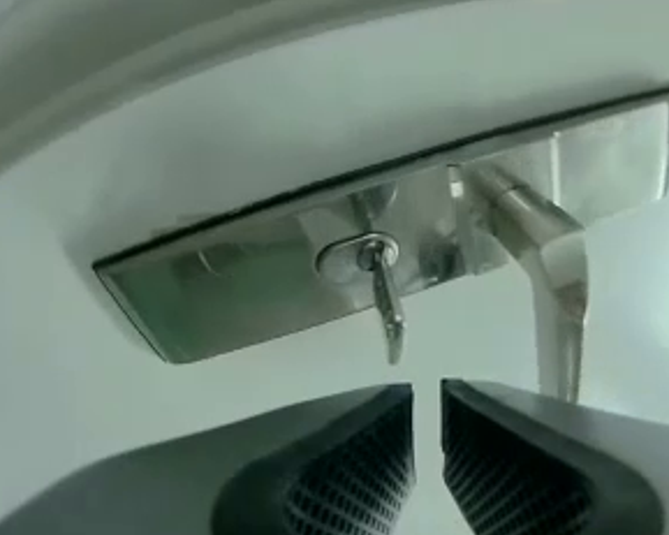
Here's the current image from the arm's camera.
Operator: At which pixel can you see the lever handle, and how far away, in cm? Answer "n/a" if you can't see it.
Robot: [549, 265], 11.2 cm
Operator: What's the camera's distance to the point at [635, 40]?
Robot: 11.3 cm
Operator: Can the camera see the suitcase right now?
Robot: No
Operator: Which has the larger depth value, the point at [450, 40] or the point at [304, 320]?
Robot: The point at [304, 320]
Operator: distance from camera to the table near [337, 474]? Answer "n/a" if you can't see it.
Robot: n/a
